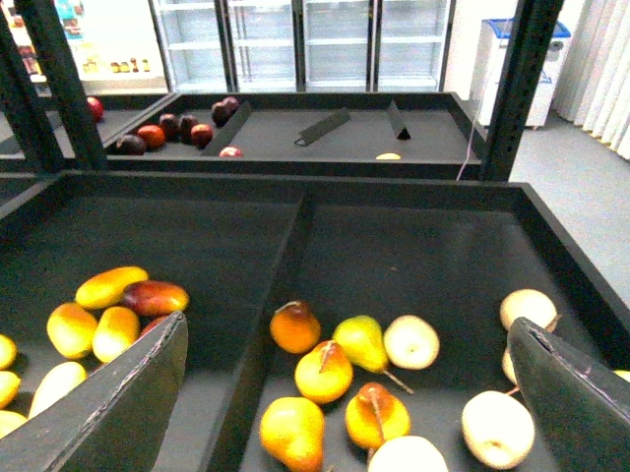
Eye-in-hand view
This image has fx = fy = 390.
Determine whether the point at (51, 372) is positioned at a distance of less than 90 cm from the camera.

yes

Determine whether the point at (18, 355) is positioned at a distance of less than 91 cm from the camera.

yes

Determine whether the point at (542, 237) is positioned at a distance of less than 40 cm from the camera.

no

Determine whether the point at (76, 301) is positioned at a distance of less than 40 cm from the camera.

no

